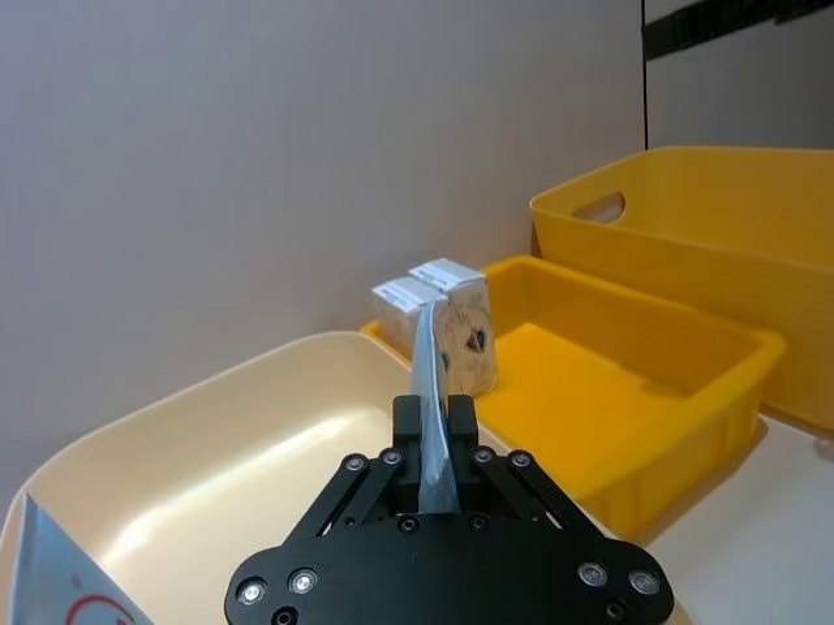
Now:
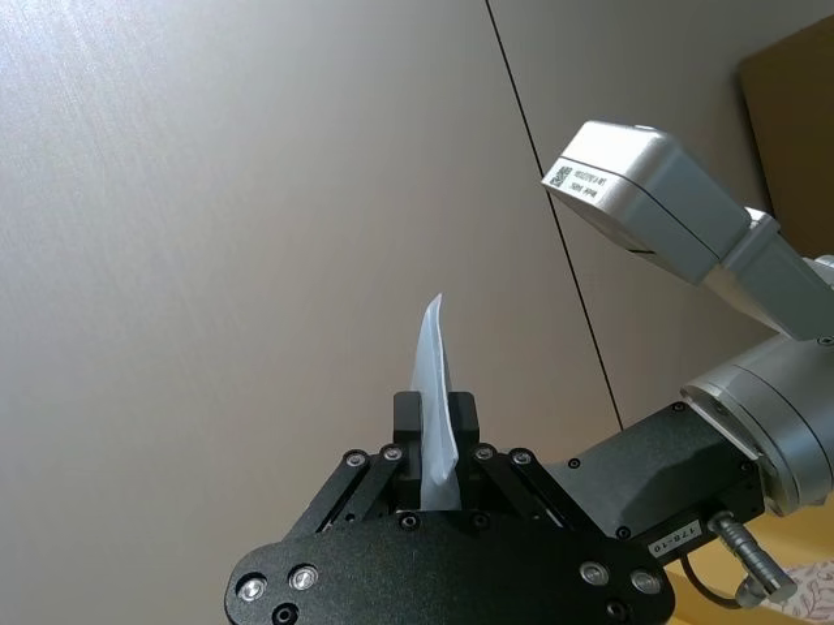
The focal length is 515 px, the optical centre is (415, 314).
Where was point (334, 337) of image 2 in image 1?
out of view
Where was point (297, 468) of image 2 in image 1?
[250, 67]
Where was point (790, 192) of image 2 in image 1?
out of view
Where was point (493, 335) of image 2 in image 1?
out of view
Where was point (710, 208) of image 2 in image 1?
moved
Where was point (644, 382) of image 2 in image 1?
[686, 99]
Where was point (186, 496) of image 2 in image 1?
[101, 60]
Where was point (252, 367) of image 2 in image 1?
out of view
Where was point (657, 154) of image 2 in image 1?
out of view
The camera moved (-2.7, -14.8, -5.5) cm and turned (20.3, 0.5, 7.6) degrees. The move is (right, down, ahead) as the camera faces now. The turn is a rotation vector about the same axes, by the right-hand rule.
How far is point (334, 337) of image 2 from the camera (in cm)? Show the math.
Same point in image 1: out of view, so can't triangulate
Depth by eye ≈ 44.5 cm
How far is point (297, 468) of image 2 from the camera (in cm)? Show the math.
Same point in image 1: (250, 67)
Lens distortion: small
Corrected for the turn = (250, 67) rotated by (-20.3, -0.5, -7.6) degrees = (243, 287)
Shift in y = 287 − 468 = -181 px
Pixels from centre = 287 − 314 = -27 px
Depth = (focal length × move down − pixels from centre × move ahead) / shift = (515 × (-14.8) − (-27) × (-5.5)) / (-181) = (-7622 − 148.5) / (-181) = -7770.5 / (-181) = 42.9 cm
